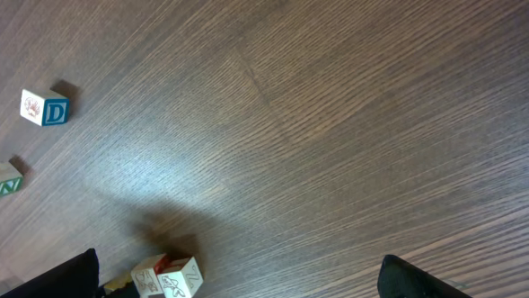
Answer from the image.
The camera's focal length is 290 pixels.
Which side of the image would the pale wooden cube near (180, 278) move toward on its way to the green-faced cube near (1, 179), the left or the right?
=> Left.
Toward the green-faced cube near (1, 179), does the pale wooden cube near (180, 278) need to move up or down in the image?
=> Up.
